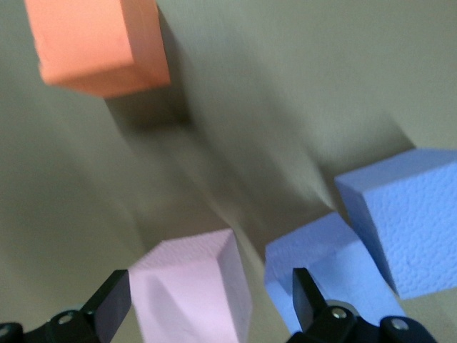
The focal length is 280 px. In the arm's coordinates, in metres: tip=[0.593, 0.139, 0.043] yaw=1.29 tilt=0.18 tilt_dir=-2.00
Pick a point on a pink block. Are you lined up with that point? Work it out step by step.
Pink block: at (191, 296)
Spot straight below the gripper: (212, 273)
Offset right in the image: about -0.011 m
Offset up in the image: about -0.010 m
Image right, in the arm's axes = (cos(yaw), sin(yaw)) = (cos(1.29), sin(1.29)) = (0.277, 0.961)
Image up, in the arm's axes = (-sin(yaw), cos(yaw)) = (-0.961, 0.277)
Move = offset right * image right + offset up * image up = -0.011 * (0.277, 0.961) + (-0.010) * (-0.961, 0.277) = (0.007, -0.013) m
New position = tip + move = (0.593, 0.139) + (0.007, -0.013) = (0.600, 0.126) m
Distance to move = sqrt(0.007^2 + (-0.013)^2) = 0.015 m
Lined up (within 0.02 m)? 0.015 < 0.02, so yes
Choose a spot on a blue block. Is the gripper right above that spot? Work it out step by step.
Blue block: at (400, 199)
Spot straight below the gripper: (212, 273)
Offset right in the image: about 0.098 m
Offset up in the image: about 0.048 m
Image right, in the arm's axes = (cos(yaw), sin(yaw)) = (cos(1.29), sin(1.29)) = (0.277, 0.961)
Image up, in the arm's axes = (-sin(yaw), cos(yaw)) = (-0.961, 0.277)
Move = offset right * image right + offset up * image up = 0.098 * (0.277, 0.961) + 0.048 * (-0.961, 0.277) = (-0.019, 0.107) m
New position = tip + move = (0.593, 0.139) + (-0.019, 0.107) = (0.574, 0.246) m
Distance to move = sqrt((-0.019)^2 + 0.107^2) = 0.109 m
Lined up (within 0.02 m)? 0.109 >= 0.02, so no
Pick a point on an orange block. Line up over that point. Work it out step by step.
Orange block: at (98, 46)
Spot straight below the gripper: (212, 273)
Offset right in the image: about -0.062 m
Offset up in the image: about 0.133 m
Image right, in the arm's axes = (cos(yaw), sin(yaw)) = (cos(1.29), sin(1.29)) = (0.277, 0.961)
Image up, in the arm's axes = (-sin(yaw), cos(yaw)) = (-0.961, 0.277)
Move = offset right * image right + offset up * image up = -0.062 * (0.277, 0.961) + 0.133 * (-0.961, 0.277) = (-0.145, -0.023) m
New position = tip + move = (0.593, 0.139) + (-0.145, -0.023) = (0.448, 0.116) m
Distance to move = sqrt((-0.145)^2 + (-0.023)^2) = 0.147 m
Lined up already (within 0.02 m)? 0.147 >= 0.02, so no
